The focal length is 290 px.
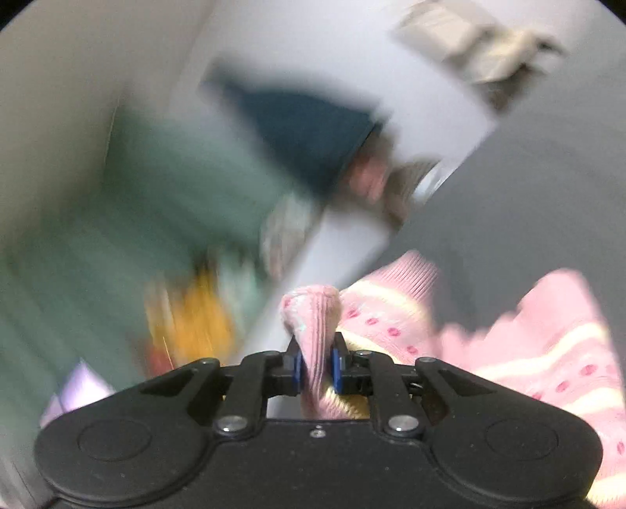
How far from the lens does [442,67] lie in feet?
3.770

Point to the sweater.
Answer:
[528,352]

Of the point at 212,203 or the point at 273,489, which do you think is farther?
the point at 212,203

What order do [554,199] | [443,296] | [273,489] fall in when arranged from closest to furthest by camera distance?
[273,489], [554,199], [443,296]

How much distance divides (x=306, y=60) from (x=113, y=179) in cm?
130.0

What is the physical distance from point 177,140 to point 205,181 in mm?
271

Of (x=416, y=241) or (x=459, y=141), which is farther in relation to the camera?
(x=459, y=141)

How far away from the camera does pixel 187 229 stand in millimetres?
1543

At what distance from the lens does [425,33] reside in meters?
1.015

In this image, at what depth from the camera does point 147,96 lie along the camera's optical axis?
1.208 meters

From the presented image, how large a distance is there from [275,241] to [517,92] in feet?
4.261

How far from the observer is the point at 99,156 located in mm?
1138

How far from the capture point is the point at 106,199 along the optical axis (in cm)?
134.2

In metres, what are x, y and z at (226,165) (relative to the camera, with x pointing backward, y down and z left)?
(-1.293, -0.511, 0.446)

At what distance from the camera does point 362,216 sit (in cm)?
165.0

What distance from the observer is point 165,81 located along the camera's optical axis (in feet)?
4.151

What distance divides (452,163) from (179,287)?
154.0 cm

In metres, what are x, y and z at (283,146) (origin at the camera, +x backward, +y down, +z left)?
(-1.234, -0.568, 0.161)
